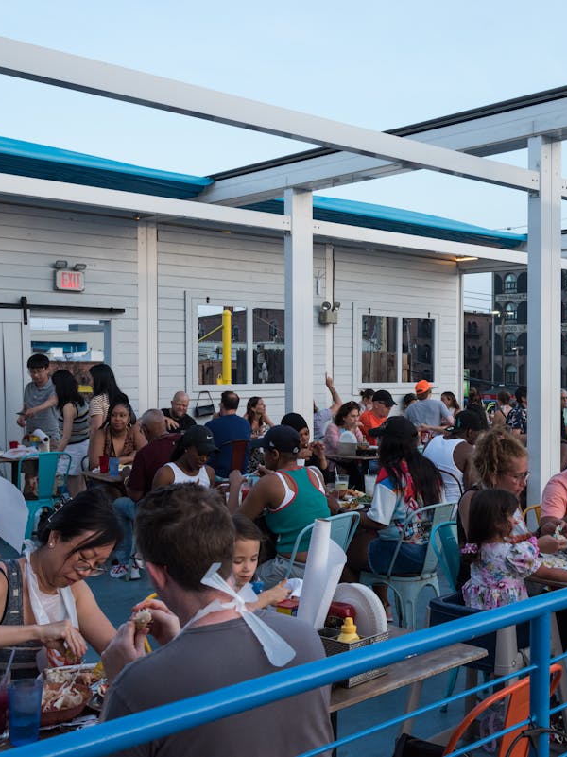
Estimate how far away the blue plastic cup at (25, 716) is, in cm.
228.9
